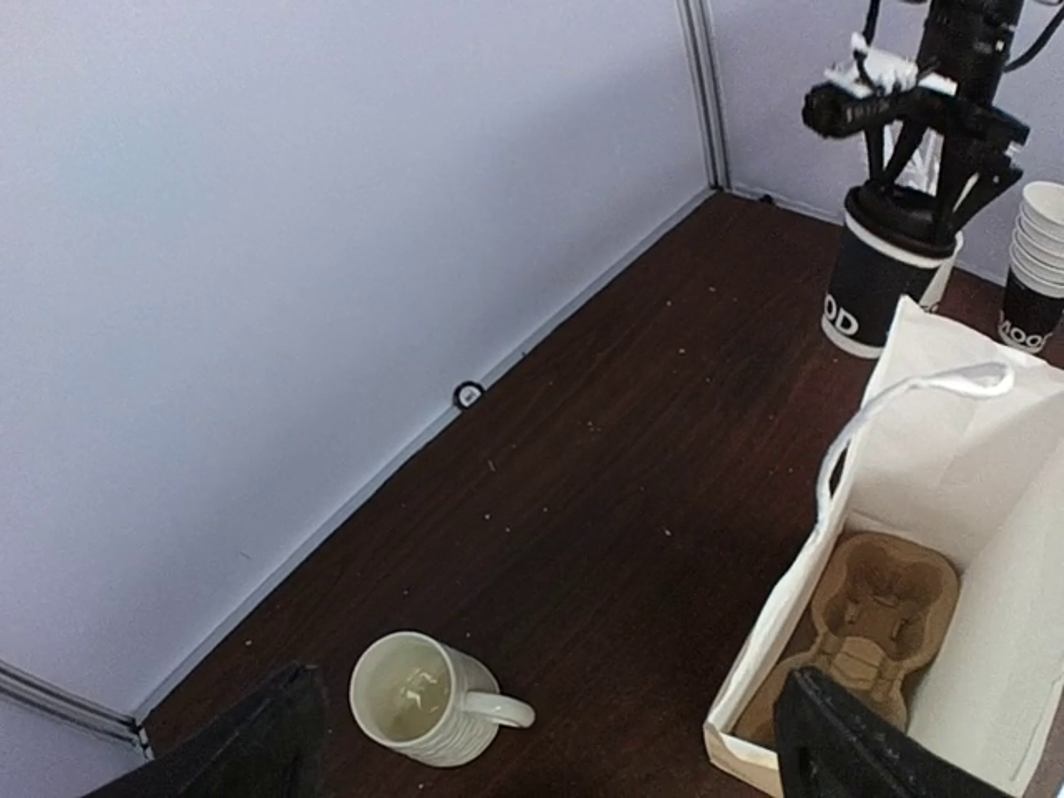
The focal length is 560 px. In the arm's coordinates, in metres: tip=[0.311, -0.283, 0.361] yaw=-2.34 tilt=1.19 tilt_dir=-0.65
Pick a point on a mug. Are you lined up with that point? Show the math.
Mug: at (426, 702)
Spot straight below the gripper: (683, 796)
Error right in the picture: about -0.207 m
Error up in the picture: about 0.085 m
Picture right, in the arm's axes = (cos(yaw), sin(yaw)) = (cos(-2.34), sin(-2.34)) = (-0.696, -0.718)
Picture up, in the arm's axes = (-sin(yaw), cos(yaw)) = (0.718, -0.696)
Move = error right * picture right + error up * picture up = -0.207 * (-0.696, -0.718) + 0.085 * (0.718, -0.696) = (0.205, 0.089) m
Goal = tip + move = (0.311, -0.283) + (0.205, 0.089) = (0.516, -0.194) m
Length of the move = sqrt(0.205^2 + 0.089^2) = 0.223 m
Lined up (within 0.02 m)? 0.223 >= 0.02, so no
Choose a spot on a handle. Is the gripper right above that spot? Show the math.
Handle: at (504, 710)
Spot straight below the gripper: (683, 796)
Error right in the picture: about -0.115 m
Error up in the picture: about 0.064 m
Picture right, in the arm's axes = (cos(yaw), sin(yaw)) = (cos(-2.34), sin(-2.34)) = (-0.696, -0.718)
Picture up, in the arm's axes = (-sin(yaw), cos(yaw)) = (0.718, -0.696)
Move = error right * picture right + error up * picture up = -0.115 * (-0.696, -0.718) + 0.064 * (0.718, -0.696) = (0.126, 0.038) m
Goal = tip + move = (0.311, -0.283) + (0.126, 0.038) = (0.437, -0.245) m
Length of the move = sqrt(0.126^2 + 0.038^2) = 0.132 m
Lined up (within 0.02 m)? 0.132 >= 0.02, so no
